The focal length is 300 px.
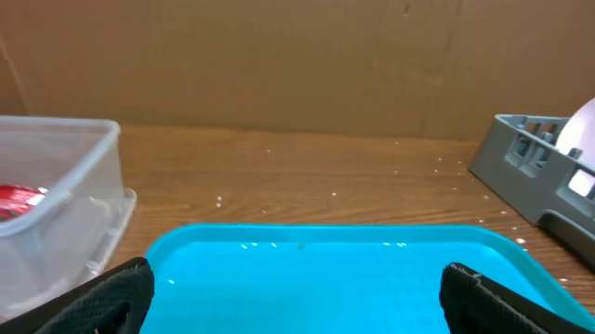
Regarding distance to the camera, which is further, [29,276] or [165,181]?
[165,181]

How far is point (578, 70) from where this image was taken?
618 mm

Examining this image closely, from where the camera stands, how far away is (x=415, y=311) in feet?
0.920

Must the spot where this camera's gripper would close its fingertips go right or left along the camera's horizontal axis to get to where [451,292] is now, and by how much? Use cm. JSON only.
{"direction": "right", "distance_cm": 4.7}

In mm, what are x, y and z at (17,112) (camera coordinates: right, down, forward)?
(-532, -105, 565)

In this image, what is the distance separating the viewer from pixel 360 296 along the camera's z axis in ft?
0.951

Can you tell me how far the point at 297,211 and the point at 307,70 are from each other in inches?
11.60

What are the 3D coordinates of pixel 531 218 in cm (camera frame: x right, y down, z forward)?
(32.9, 7.1, 42.3)

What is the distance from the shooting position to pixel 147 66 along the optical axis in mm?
540

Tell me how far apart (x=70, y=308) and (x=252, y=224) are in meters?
0.310

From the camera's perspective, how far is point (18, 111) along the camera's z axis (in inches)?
22.24

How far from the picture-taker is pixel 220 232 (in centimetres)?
33.5

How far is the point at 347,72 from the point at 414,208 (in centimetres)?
29.1

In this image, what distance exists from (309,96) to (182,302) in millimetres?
438

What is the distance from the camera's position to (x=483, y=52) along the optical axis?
1.906 feet

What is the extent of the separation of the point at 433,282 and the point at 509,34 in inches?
20.52

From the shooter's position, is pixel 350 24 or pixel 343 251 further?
pixel 350 24

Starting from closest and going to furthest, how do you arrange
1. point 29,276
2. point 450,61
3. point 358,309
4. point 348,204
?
1. point 29,276
2. point 358,309
3. point 348,204
4. point 450,61

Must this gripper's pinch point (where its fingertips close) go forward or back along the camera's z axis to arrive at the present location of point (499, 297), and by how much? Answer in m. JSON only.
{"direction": "back", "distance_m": 0.025}

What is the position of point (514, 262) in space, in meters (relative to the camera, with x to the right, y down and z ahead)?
(0.247, 0.108, 0.342)

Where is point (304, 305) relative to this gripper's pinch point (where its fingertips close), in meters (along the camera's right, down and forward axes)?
(0.006, 0.092, 0.180)

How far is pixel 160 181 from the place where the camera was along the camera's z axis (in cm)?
42.9

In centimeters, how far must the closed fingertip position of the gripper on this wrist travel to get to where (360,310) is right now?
21.4

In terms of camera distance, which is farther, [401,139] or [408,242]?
[401,139]

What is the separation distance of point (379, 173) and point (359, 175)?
39mm

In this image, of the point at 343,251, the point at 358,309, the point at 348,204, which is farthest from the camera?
the point at 348,204

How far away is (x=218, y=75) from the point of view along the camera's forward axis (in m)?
0.559
